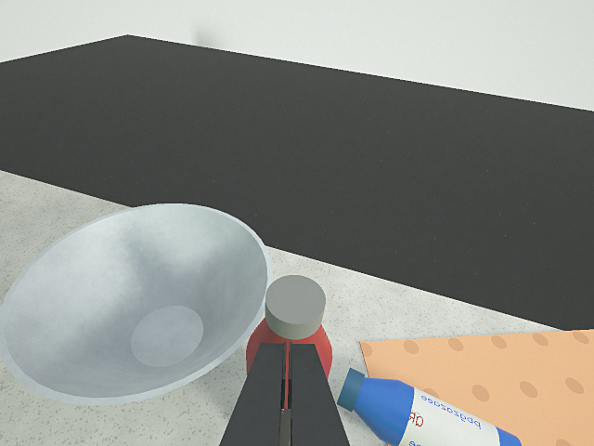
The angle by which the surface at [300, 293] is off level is 0°.
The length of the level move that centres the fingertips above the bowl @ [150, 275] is 16.5cm.
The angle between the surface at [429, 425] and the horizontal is 21°.
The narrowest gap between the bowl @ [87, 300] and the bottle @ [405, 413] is 8.5cm.
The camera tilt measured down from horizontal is 39°.
